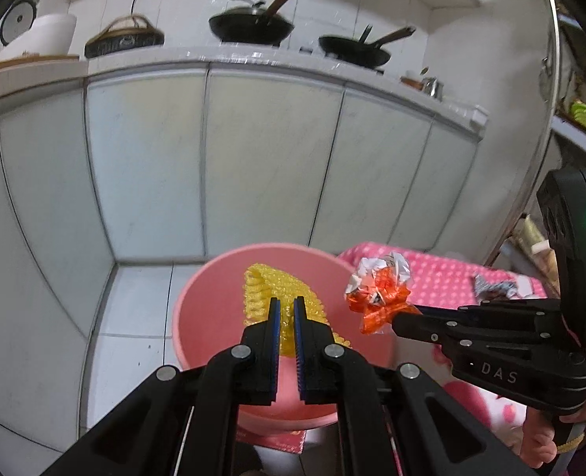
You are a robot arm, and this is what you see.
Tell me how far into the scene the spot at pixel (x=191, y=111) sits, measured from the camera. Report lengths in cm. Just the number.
55.6
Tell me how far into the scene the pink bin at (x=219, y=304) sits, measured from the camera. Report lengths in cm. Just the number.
29.3
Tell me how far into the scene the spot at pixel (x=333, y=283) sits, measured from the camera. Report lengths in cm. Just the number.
30.6
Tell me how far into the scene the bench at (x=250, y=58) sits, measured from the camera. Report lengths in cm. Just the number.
50.1
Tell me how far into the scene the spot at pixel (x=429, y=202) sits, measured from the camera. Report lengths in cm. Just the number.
99.1
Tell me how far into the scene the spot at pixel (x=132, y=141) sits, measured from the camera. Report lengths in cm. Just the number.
54.7
